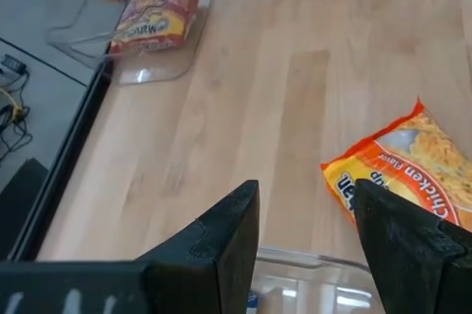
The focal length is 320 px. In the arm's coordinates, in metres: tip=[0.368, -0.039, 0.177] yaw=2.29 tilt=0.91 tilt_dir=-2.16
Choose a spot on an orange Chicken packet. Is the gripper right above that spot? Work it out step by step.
Orange Chicken packet: at (408, 157)
Spot straight below the gripper: (364, 269)
Error right in the image: about 0.048 m
Error up in the image: about 0.078 m
Image right, in the arm's axes = (cos(yaw), sin(yaw)) = (cos(2.29), sin(2.29)) = (-0.659, 0.752)
Image up, in the arm's axes = (-sin(yaw), cos(yaw)) = (-0.752, -0.659)
Move = error right * image right + error up * image up = 0.048 * (-0.659, 0.752) + 0.078 * (-0.752, -0.659) = (-0.090, -0.015) m
Goal = tip + move = (0.368, -0.039) + (-0.090, -0.015) = (0.278, -0.054) m
Length of the move = sqrt((-0.090)^2 + (-0.015)^2) = 0.091 m
Lined up (within 0.02 m)? 0.091 >= 0.02, so no
